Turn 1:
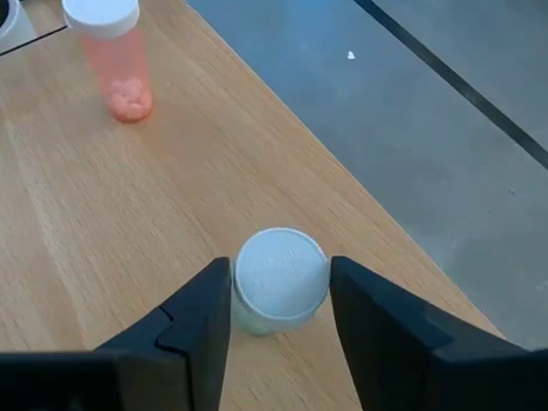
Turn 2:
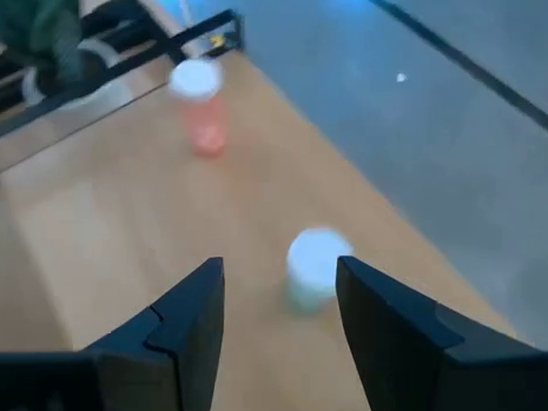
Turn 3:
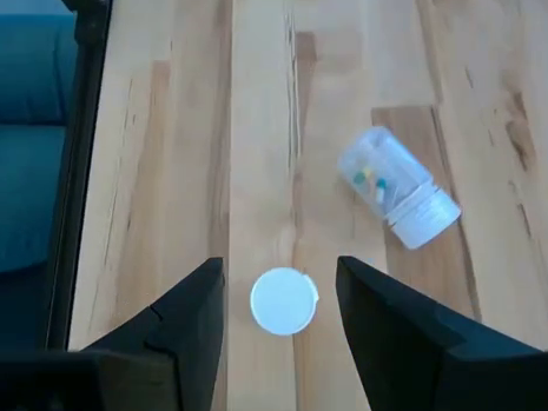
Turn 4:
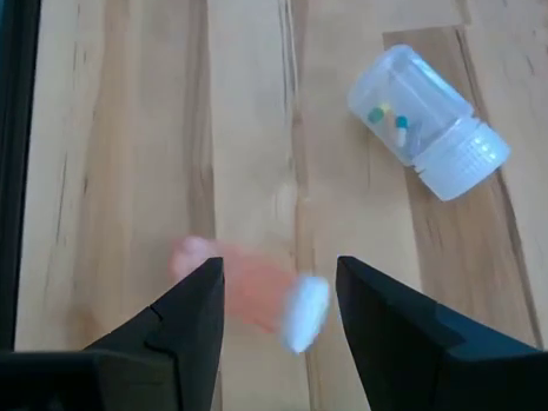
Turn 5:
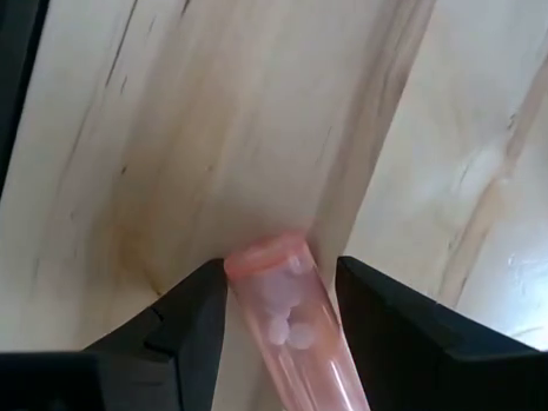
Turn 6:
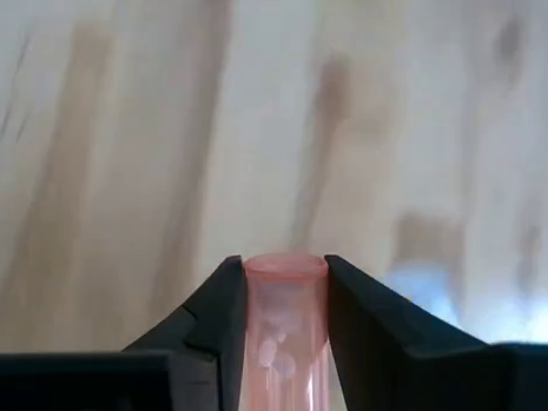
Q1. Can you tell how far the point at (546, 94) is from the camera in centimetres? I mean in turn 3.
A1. approximately 23.1 centimeters

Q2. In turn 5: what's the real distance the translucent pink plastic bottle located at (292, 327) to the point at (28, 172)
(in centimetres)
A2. approximately 8.1 centimeters

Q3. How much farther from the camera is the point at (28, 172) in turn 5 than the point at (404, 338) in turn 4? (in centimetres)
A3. 2.2 centimeters

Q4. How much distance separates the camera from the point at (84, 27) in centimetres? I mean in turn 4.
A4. approximately 19.9 centimeters

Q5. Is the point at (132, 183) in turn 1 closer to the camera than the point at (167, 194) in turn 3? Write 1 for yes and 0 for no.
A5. 1

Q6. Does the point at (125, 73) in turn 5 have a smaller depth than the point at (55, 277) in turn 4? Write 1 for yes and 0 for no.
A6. 1

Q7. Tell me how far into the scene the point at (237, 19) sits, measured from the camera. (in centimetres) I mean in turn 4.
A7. approximately 19.7 centimeters

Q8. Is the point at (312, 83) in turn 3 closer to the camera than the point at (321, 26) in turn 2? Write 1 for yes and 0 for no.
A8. 1

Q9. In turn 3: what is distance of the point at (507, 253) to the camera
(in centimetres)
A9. approximately 20.7 centimeters

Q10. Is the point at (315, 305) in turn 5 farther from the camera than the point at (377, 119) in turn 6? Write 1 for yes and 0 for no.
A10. 0

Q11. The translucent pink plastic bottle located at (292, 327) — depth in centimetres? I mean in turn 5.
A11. approximately 10.7 centimeters

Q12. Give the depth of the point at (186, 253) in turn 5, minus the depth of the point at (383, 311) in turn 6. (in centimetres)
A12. 3.1 centimeters

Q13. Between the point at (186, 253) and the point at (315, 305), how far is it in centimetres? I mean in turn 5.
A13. approximately 3.9 centimeters

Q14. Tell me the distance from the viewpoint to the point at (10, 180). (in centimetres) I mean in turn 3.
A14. approximately 40.5 centimeters

